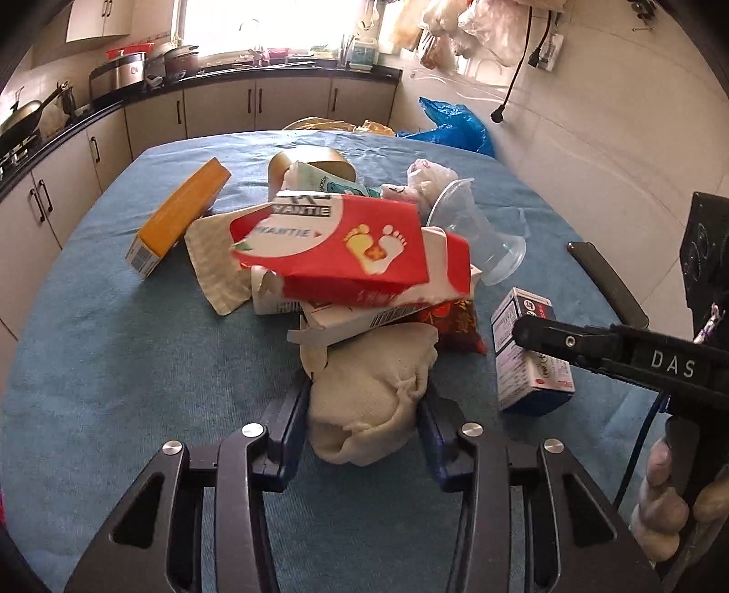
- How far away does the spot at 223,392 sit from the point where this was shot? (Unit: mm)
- 124 mm
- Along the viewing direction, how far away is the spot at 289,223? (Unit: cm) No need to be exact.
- 9 cm
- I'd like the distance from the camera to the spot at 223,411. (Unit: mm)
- 118 mm
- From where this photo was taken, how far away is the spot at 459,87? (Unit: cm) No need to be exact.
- 70 cm
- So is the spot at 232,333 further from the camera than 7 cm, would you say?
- yes
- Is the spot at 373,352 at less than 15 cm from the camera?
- yes
